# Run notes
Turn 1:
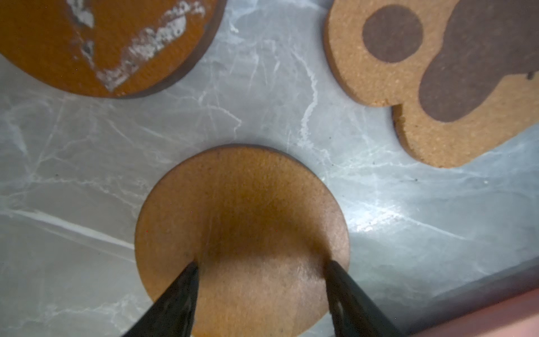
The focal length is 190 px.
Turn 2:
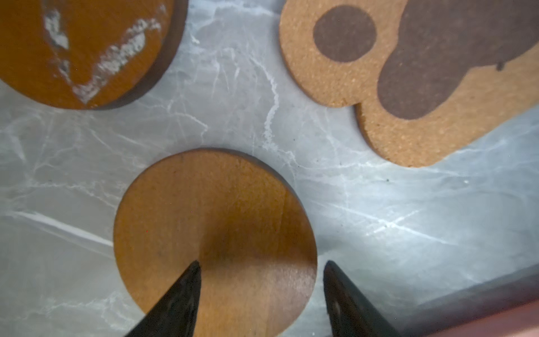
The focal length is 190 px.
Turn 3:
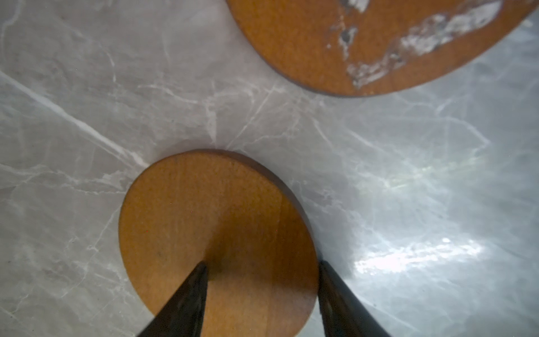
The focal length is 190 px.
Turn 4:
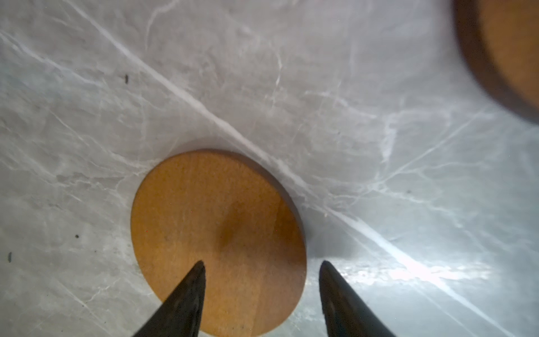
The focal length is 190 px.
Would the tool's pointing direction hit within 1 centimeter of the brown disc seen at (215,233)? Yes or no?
no
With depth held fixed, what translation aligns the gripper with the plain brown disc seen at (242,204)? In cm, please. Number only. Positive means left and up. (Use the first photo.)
0.9, 3.2
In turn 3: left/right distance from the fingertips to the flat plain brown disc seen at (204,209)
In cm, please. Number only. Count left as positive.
2.7
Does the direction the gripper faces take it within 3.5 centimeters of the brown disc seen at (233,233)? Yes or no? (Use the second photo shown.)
yes
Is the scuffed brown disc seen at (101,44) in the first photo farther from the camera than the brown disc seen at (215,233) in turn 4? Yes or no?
no
